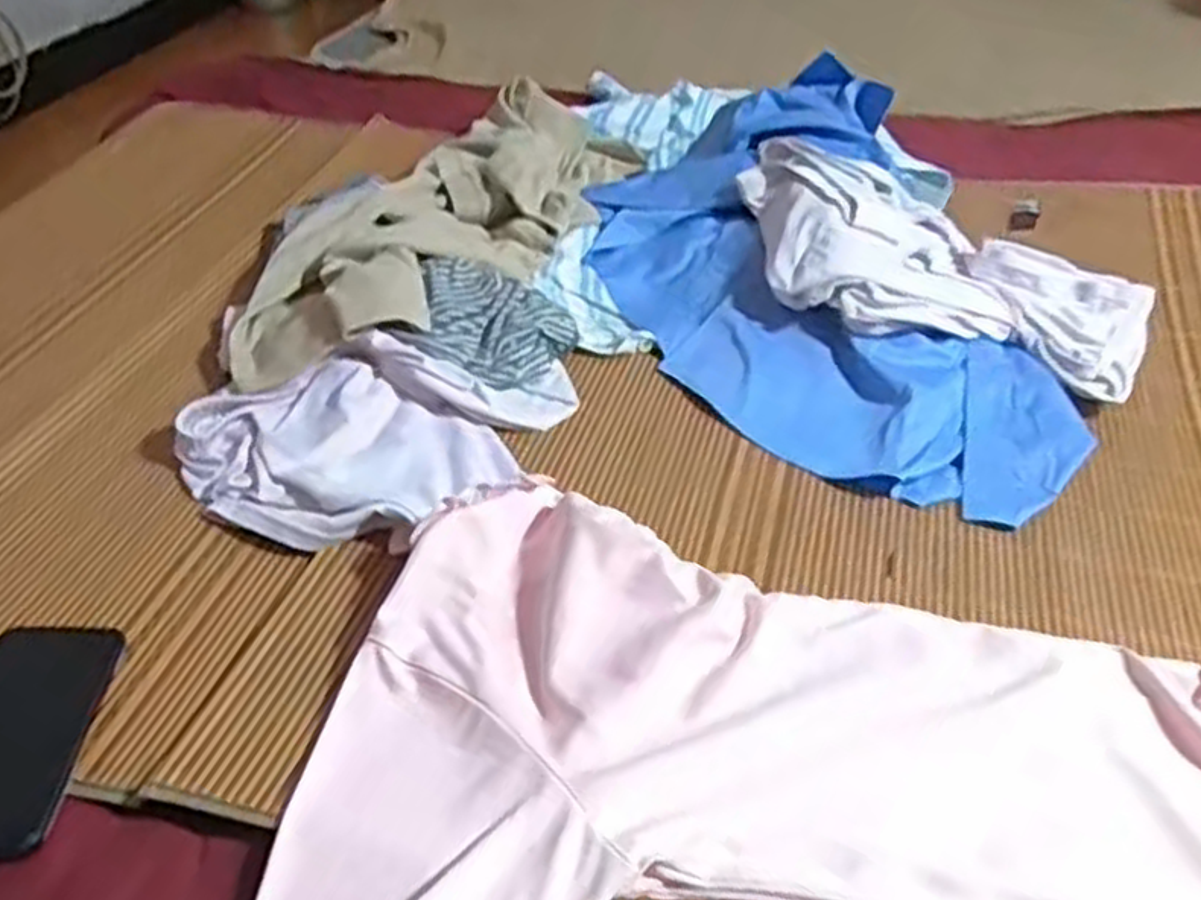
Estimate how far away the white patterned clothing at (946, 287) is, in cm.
93.1
